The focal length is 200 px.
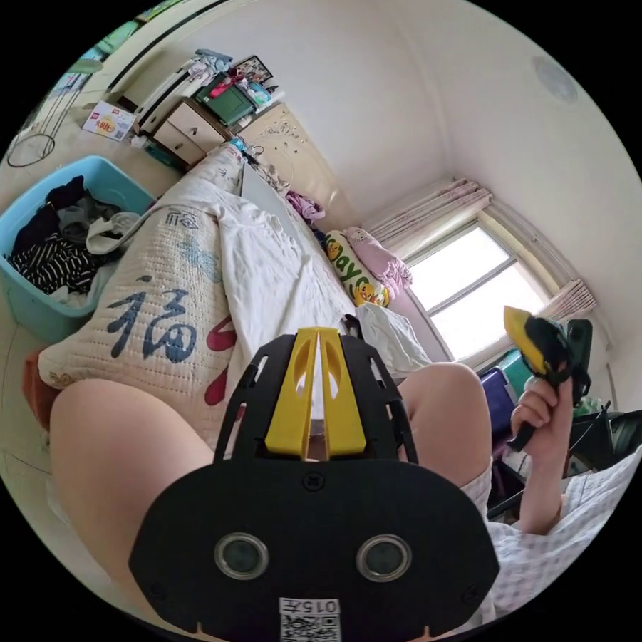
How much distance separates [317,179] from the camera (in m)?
2.09

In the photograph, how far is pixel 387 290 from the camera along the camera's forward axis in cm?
191.0

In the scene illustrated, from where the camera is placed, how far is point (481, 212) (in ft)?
6.84

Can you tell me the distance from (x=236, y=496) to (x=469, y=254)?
3146 mm

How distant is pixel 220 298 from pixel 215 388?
146 millimetres

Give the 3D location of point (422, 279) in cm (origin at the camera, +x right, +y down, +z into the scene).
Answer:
(137.4, -56.4, 248.6)

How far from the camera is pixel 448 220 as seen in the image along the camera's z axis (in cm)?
204.4

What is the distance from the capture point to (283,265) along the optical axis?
609mm

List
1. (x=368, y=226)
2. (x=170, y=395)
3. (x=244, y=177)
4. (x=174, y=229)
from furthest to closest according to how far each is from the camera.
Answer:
(x=368, y=226)
(x=244, y=177)
(x=174, y=229)
(x=170, y=395)

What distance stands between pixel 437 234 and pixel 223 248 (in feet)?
8.81

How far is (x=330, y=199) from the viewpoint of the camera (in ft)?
7.62

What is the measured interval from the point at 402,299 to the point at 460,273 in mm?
924

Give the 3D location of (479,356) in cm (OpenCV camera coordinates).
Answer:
(154.7, 33.8, 156.2)

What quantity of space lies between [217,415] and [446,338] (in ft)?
8.12

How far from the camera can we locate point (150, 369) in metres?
0.15

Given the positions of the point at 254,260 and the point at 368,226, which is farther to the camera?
the point at 368,226

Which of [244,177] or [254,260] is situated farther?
[244,177]

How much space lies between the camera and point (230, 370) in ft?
0.74

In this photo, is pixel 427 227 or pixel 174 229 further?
pixel 427 227

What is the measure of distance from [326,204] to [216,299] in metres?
2.56

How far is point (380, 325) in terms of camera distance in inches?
36.60

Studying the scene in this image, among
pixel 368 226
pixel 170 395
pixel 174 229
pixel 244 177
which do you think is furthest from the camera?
pixel 368 226

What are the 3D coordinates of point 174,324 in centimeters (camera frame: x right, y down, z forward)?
(-16.8, 0.3, 19.4)
